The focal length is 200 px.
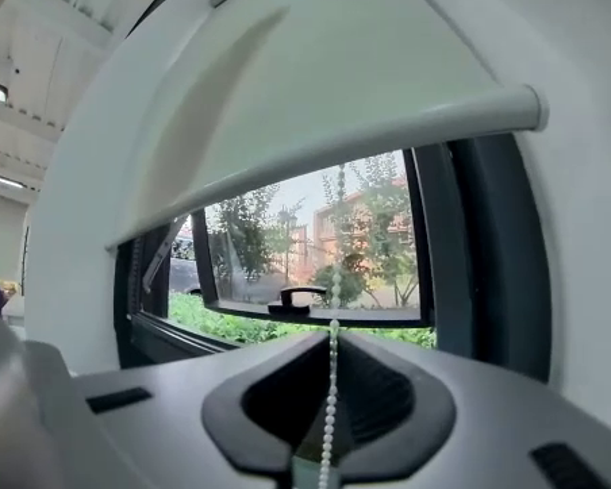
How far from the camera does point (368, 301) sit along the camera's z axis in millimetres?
407

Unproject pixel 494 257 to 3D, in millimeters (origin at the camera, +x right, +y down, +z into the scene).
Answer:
(139, 12, 114)

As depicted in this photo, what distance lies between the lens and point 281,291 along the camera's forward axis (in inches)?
20.03

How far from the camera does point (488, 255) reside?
12.2 centimetres

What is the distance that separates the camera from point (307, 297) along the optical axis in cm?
48.2

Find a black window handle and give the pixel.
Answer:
[291, 305]

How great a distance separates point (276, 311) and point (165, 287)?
0.36 meters

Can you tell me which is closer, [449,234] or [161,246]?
[449,234]

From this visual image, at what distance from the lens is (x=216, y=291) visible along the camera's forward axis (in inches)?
25.57

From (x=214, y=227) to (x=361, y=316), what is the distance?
1.702 feet

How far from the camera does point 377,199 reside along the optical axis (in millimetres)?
380

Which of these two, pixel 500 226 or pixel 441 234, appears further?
pixel 441 234

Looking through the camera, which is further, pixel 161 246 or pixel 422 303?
pixel 161 246

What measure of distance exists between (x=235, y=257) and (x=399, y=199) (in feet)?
1.54

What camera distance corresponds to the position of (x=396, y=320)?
1.196 feet

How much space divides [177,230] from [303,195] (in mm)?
434

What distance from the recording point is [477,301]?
0.427 feet

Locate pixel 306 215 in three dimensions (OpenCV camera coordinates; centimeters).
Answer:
(0.1, -6.7, 46.9)

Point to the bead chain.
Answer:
[331,416]
